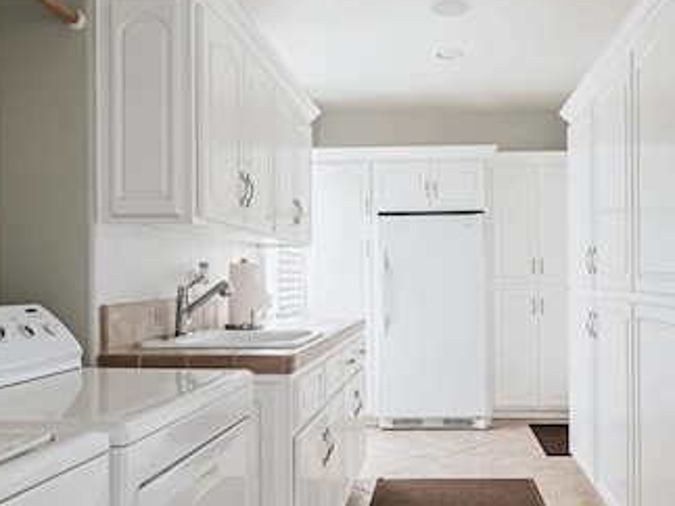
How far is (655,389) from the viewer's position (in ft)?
7.23

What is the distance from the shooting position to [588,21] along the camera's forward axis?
12.5 ft

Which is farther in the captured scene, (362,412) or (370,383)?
(370,383)

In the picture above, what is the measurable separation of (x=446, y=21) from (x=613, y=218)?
5.61 ft

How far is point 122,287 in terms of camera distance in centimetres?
238

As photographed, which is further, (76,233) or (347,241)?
(347,241)

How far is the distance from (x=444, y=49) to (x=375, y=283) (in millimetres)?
1865

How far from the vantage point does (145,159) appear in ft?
7.26

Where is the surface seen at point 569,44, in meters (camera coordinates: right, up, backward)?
(1.48, 1.32, -4.17)

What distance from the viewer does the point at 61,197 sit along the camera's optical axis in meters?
2.17

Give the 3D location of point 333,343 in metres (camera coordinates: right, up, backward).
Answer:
(-0.01, -0.38, -2.77)

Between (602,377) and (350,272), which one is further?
(350,272)

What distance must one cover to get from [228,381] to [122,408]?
40 cm

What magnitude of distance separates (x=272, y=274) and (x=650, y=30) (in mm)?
3184

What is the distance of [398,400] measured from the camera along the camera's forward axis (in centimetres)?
511

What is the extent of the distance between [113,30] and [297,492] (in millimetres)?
1591

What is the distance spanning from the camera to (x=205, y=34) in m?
2.32

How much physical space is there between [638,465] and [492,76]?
127 inches

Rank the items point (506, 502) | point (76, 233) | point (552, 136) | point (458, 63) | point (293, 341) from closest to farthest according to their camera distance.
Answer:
point (76, 233)
point (293, 341)
point (506, 502)
point (458, 63)
point (552, 136)

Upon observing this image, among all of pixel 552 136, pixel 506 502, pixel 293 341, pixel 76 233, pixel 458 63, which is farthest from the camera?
pixel 552 136

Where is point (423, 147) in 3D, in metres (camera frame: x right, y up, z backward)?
(0.72, 0.86, -5.49)

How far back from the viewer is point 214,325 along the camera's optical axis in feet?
11.0

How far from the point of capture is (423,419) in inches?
202
